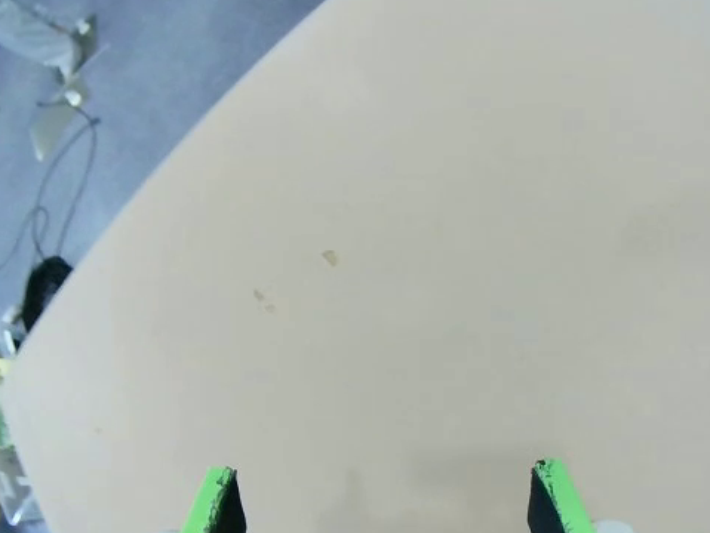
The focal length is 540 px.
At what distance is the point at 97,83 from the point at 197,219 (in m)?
1.927

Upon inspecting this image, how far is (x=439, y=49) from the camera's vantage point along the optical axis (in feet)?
1.192

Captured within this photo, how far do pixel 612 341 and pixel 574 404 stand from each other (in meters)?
0.042

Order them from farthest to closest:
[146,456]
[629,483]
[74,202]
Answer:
1. [74,202]
2. [146,456]
3. [629,483]

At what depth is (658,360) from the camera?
265 millimetres

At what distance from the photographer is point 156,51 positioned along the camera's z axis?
182.9 cm

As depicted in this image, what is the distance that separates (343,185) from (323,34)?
0.139 m

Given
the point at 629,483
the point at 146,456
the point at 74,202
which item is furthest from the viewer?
the point at 74,202

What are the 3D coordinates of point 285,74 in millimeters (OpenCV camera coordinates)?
(-55, -151, 404)

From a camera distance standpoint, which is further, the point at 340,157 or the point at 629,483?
the point at 340,157

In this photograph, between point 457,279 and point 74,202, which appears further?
point 74,202

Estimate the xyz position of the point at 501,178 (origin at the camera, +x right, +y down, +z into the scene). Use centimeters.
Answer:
(9.1, -5.6, 32.3)

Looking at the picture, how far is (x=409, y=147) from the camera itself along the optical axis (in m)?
0.350

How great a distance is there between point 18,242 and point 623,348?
7.169ft

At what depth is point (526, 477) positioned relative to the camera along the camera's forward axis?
27.4 cm

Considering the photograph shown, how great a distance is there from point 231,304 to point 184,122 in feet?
4.804

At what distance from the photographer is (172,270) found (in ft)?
1.281

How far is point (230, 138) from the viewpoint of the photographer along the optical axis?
15.94 inches

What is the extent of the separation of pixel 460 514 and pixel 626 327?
0.469 ft

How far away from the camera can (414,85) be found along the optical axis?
362 mm

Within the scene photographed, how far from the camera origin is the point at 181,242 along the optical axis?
1.294ft

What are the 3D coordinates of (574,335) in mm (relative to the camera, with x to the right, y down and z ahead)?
(124, 38, 285)

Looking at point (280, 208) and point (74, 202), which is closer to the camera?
point (280, 208)
